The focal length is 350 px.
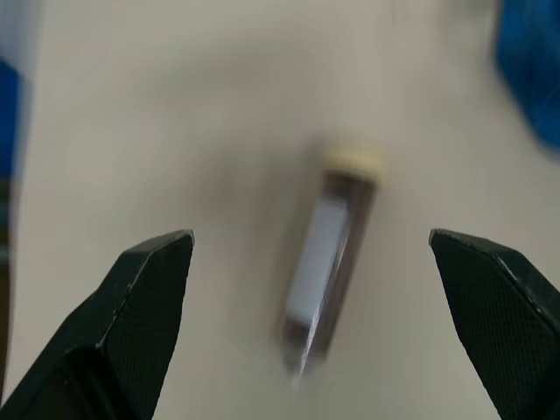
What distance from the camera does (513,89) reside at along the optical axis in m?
0.171

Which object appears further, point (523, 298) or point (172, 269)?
point (172, 269)

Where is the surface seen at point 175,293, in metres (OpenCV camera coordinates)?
(-0.026, 0.020, 0.086)

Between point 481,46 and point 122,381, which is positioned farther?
point 481,46

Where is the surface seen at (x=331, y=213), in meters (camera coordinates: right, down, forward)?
(0.024, 0.001, 0.165)

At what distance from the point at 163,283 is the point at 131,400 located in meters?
0.024

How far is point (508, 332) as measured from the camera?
6.7 cm

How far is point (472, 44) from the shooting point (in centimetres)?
18.0

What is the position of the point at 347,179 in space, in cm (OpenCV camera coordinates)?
(3.2, -1.5, 16.5)

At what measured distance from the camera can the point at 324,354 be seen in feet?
0.516

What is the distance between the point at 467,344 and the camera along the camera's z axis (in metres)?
0.082

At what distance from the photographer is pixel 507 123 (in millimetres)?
171

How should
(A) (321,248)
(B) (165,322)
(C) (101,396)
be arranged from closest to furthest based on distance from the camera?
(C) (101,396) → (B) (165,322) → (A) (321,248)

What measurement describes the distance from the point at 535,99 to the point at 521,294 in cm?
14.3

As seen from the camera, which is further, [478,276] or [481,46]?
[481,46]

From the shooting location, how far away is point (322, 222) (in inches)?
6.50

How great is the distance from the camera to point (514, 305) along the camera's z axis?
0.066 m

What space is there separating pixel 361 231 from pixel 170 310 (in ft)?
0.356

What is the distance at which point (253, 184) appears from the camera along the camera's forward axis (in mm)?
201

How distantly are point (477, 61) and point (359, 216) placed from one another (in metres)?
0.104

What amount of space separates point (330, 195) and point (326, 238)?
0.021 meters

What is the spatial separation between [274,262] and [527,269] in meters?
0.131

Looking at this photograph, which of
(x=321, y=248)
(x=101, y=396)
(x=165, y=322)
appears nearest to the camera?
(x=101, y=396)
